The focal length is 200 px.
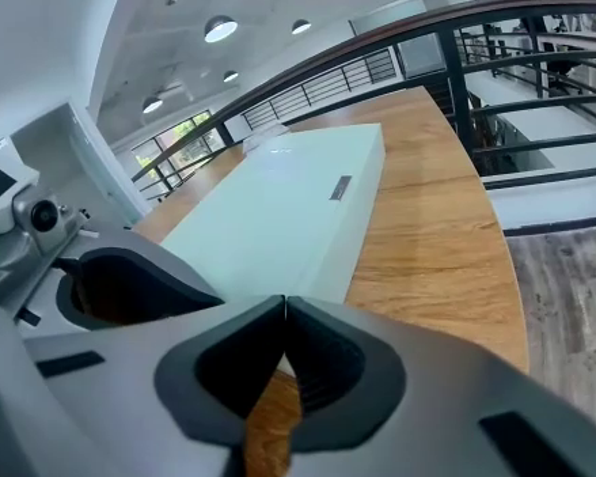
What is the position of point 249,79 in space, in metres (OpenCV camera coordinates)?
(-1.771, -5.742, 5.870)

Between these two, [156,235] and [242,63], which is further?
[242,63]

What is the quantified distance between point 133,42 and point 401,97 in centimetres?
502.6

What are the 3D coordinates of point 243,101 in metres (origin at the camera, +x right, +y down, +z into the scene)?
(-0.304, -0.760, 0.948)

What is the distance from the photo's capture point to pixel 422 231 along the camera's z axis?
0.203 m

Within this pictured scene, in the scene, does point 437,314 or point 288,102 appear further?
point 288,102

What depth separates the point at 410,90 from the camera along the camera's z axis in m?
0.533

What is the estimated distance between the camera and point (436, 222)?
202 millimetres

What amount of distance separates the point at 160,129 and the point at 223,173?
5.894 metres

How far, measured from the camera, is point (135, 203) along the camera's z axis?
7.464ft

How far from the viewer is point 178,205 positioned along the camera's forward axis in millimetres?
652

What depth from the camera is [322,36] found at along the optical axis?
4.300 m

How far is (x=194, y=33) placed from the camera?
2.938m

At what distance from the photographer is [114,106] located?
320.3 cm

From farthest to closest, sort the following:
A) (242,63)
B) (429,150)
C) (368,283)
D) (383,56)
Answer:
1. (242,63)
2. (383,56)
3. (429,150)
4. (368,283)

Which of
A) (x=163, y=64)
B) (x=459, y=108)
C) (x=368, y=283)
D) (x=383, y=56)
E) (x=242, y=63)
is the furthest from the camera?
(x=242, y=63)

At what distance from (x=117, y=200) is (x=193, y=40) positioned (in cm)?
435.5

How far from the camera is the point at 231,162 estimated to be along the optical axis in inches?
29.85

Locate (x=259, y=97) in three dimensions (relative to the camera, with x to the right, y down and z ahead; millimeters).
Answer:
(-199, -741, 899)

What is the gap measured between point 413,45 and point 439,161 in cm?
777.7

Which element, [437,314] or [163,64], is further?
[163,64]

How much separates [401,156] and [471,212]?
0.543 feet

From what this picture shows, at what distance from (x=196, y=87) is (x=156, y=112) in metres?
1.360
